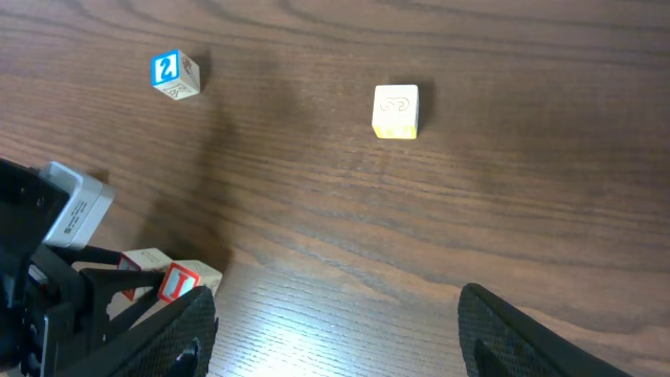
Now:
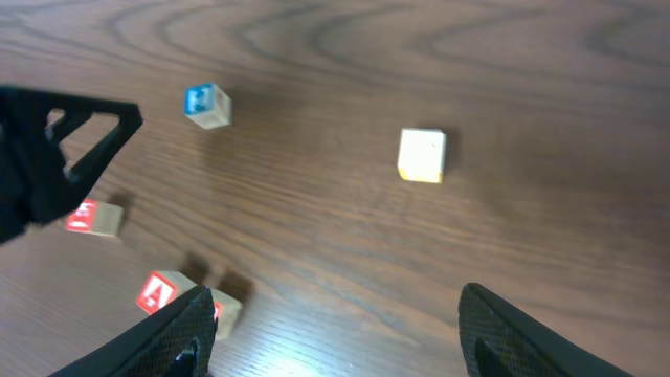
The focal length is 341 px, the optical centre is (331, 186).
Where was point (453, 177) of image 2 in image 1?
[429, 132]
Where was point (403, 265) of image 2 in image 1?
[381, 225]
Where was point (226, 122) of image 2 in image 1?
[195, 90]
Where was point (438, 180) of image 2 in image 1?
[413, 136]
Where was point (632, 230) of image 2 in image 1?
[611, 175]
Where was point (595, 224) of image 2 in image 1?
[573, 171]
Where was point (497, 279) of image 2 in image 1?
[476, 232]
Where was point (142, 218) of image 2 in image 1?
[119, 195]
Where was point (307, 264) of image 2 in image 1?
[285, 230]
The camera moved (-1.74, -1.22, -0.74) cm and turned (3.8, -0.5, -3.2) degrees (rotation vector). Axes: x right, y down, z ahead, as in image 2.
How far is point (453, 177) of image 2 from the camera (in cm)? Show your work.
Match in image 1: (429, 132)
Lens distortion: small
Without the rotation = (429, 132) rotated by (-3.8, 0.5, 3.2) degrees = (434, 160)
Shift in x = 434 - 453 = -19 px
Pixels from centre = 434 - 331 = 103 px
Depth = (focal length * move right - pixels from centre * move ahead) / shift = (341 * (-1.74) - 103 * (-0.74)) / (-19) = (-593.34 - (-76.22)) / (-19) = -517.12 / (-19) = 27.2 cm
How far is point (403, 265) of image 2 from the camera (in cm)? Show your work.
Match in image 1: (381, 225)
Lens distortion: small
Without the rotation = (381, 225) rotated by (-3.8, 0.5, 3.2) degrees = (382, 251)
Shift in x = 382 - 403 = -21 px
Pixels from centre = 382 - 331 = 51 px
Depth = (focal length * move right - pixels from centre * move ahead) / shift = (341 * (-1.74) - 51 * (-0.74)) / (-21) = (-593.34 - (-37.74)) / (-21) = -555.6 / (-21) = 26.5 cm
